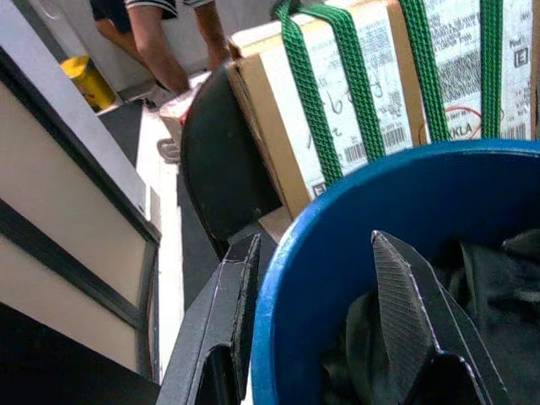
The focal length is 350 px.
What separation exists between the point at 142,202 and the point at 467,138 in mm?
977

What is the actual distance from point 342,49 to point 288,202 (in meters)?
0.12

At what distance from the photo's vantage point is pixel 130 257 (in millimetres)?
956

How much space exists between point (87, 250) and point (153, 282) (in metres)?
0.23

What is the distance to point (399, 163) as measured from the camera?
0.867 ft

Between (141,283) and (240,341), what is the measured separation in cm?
98.3

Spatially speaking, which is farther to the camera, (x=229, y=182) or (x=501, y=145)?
(x=229, y=182)

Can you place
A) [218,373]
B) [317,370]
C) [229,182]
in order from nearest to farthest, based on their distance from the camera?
[218,373] → [317,370] → [229,182]

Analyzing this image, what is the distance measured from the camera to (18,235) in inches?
25.59

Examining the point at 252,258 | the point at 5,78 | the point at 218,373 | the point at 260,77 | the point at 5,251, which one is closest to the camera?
the point at 218,373

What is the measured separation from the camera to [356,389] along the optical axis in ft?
0.94

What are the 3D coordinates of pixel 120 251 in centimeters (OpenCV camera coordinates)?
(-41.6, 13.5, 92.6)

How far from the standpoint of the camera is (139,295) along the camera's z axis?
3.060 ft

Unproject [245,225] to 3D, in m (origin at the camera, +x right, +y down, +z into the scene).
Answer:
(-0.032, 0.027, 0.392)

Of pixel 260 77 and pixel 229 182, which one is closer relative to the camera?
pixel 260 77

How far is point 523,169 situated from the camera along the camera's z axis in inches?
9.88

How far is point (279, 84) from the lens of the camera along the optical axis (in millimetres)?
243

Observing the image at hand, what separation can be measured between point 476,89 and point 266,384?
0.869 ft

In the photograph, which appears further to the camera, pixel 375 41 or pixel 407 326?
pixel 375 41

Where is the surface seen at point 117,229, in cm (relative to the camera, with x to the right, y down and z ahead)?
(-43.3, 7.7, 94.8)

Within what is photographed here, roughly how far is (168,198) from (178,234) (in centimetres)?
17.3

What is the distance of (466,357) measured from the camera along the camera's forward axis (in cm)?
6.3

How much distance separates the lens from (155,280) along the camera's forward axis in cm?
99.4
